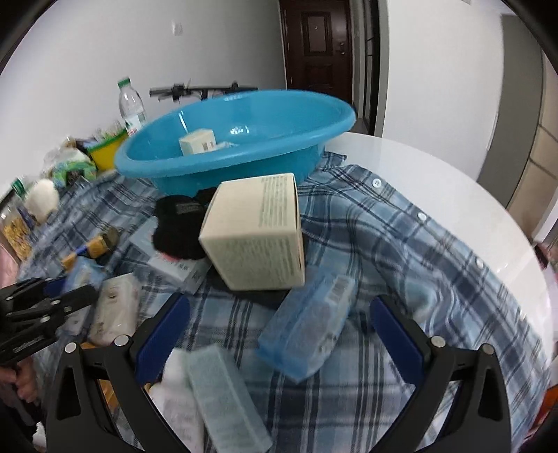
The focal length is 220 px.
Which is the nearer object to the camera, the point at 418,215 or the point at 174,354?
the point at 174,354

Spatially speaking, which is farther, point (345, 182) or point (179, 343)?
point (345, 182)

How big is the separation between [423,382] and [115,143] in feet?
2.155

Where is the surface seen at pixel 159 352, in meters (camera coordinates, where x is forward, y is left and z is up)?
(0.068, 0.048, -0.048)

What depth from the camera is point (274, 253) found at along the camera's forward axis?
12.3 centimetres

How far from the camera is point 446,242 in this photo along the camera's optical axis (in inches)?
7.61

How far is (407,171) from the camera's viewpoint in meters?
0.307

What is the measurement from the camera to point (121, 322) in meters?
0.142

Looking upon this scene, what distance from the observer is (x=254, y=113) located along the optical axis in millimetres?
388

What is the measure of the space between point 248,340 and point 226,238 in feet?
0.281

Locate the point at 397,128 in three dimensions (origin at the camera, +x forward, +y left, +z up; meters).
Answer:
(1.204, -0.834, 0.738)

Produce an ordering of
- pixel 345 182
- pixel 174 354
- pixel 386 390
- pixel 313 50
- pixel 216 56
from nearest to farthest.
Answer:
pixel 386 390 → pixel 174 354 → pixel 345 182 → pixel 216 56 → pixel 313 50

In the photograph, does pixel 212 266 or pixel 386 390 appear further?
pixel 212 266

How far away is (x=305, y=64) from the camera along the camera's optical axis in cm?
294.8

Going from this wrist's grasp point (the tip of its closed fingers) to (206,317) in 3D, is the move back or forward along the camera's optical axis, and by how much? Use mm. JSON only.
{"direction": "forward", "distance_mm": 35}

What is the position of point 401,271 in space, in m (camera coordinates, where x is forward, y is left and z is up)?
(0.131, -0.087, -0.027)

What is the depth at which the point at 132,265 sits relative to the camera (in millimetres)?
209

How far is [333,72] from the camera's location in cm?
293.9

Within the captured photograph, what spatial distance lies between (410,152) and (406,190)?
6.13 inches

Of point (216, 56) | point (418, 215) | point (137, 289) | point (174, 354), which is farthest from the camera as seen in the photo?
point (216, 56)

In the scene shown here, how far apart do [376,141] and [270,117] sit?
0.742ft

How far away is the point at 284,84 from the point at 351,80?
48.19 inches

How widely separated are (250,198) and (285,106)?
1.032 feet

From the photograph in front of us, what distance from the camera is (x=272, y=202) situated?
0.127 meters

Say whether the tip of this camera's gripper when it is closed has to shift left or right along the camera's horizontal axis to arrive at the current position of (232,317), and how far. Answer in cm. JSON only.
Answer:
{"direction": "left", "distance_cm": 3.8}

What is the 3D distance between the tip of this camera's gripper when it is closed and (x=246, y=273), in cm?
2.6

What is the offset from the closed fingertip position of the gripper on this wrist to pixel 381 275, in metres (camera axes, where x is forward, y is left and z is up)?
(0.025, -0.081, 0.003)
